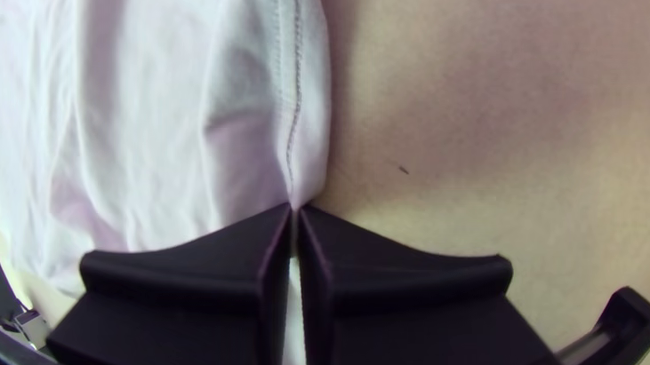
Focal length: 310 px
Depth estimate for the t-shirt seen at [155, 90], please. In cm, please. approximately 12.0 centimetres
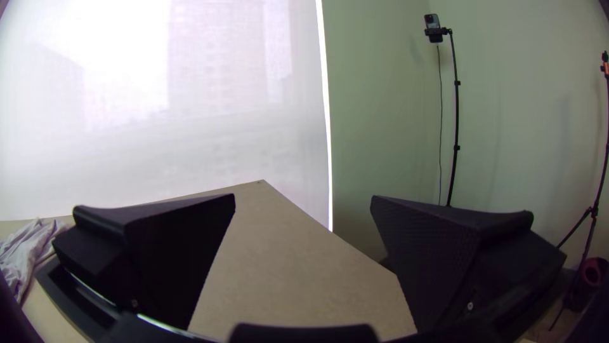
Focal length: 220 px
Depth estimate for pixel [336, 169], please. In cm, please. approximately 78.5 centimetres
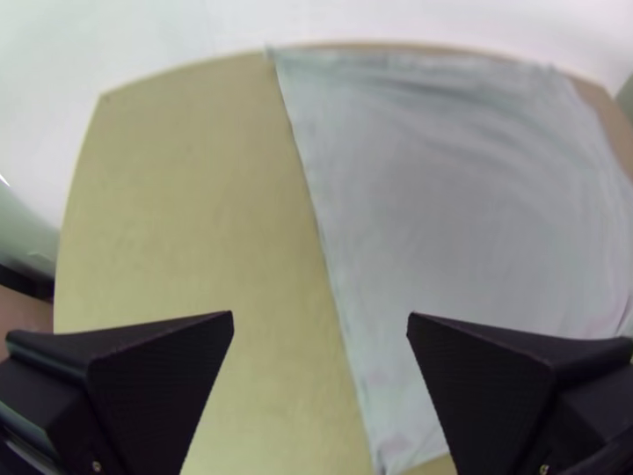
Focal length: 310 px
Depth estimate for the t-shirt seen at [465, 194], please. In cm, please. approximately 30.4 centimetres
